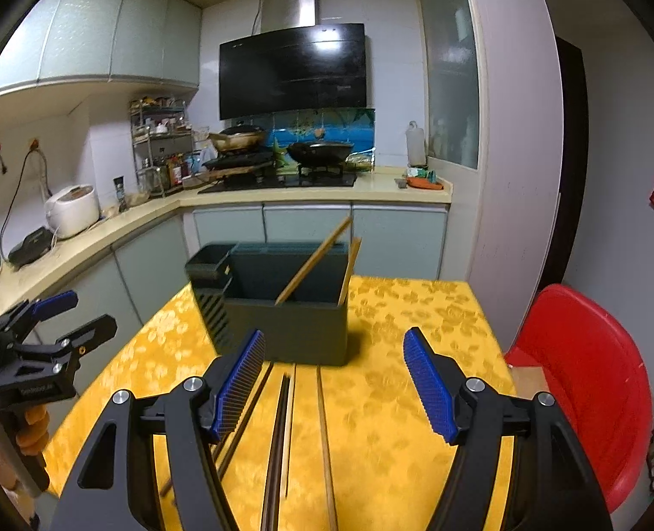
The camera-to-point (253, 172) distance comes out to 1.18 metres.
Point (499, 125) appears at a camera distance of 0.54 metres.
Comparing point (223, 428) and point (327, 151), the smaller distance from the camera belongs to point (223, 428).
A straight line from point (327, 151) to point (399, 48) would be 0.83 metres long.
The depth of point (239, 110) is 1.24 metres.
